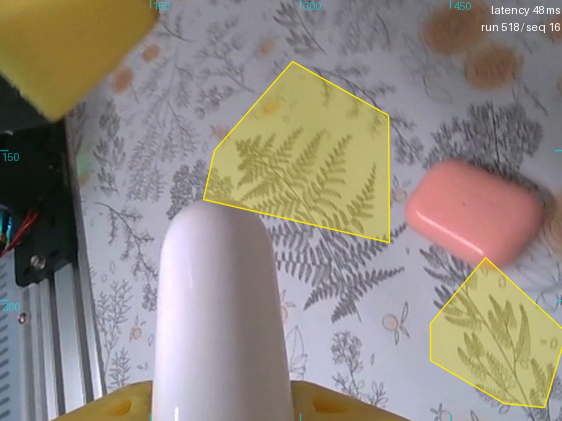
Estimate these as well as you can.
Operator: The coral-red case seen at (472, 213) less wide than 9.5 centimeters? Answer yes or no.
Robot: yes
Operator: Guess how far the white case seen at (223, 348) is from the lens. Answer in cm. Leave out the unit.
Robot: 7.4
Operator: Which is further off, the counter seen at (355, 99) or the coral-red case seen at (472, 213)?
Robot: counter
